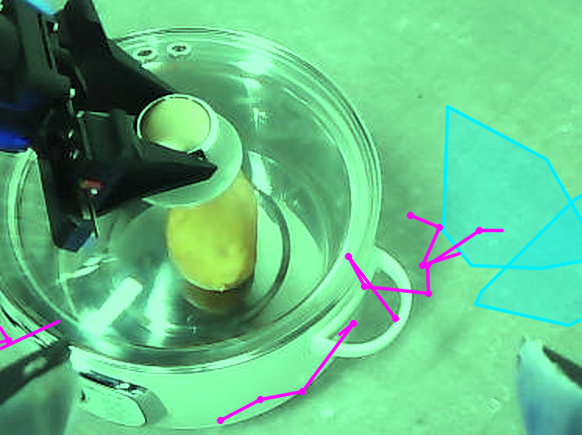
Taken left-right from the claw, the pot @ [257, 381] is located 2 centimeters left.
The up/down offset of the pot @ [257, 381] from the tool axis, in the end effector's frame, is 16 centimeters down.
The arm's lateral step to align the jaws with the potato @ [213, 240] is 5 centimeters left.
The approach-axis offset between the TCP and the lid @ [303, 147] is 36 centimeters.
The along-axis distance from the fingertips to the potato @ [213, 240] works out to 30 centimeters.
